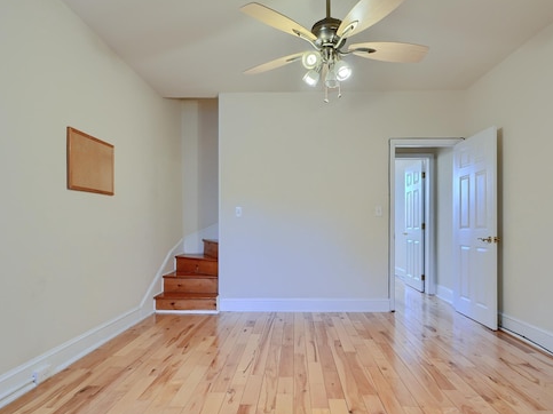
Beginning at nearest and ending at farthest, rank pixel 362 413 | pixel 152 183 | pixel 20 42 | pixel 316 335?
1. pixel 362 413
2. pixel 20 42
3. pixel 316 335
4. pixel 152 183

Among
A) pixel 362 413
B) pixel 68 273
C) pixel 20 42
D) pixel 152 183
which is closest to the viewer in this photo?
pixel 362 413

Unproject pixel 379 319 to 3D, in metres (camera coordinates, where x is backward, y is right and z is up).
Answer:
(-3.50, 1.11, -1.21)

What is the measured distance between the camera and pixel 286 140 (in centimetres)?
395

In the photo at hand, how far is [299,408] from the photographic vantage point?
1772 millimetres

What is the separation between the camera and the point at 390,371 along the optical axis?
2.24 m

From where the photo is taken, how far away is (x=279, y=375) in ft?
7.16

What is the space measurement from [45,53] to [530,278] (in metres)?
4.10

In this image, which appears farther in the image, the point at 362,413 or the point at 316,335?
the point at 316,335

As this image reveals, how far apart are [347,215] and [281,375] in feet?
7.06

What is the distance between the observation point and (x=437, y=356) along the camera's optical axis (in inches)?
98.1

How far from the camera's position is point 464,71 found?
338cm

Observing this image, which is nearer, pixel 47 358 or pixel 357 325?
pixel 47 358

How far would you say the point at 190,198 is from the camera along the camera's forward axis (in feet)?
15.6

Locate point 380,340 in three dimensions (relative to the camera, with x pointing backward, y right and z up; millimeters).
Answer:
(-2869, 920, -1175)

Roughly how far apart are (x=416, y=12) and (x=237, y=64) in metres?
1.60

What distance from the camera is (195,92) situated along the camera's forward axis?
12.9ft

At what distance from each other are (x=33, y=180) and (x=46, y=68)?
0.76 meters

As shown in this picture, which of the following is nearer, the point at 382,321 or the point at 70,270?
the point at 70,270

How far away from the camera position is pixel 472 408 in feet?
5.78

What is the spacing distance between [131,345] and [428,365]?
2.35 meters

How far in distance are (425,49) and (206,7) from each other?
154cm

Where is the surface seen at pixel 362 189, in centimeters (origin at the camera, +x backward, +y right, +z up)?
(-390, 102, 21)
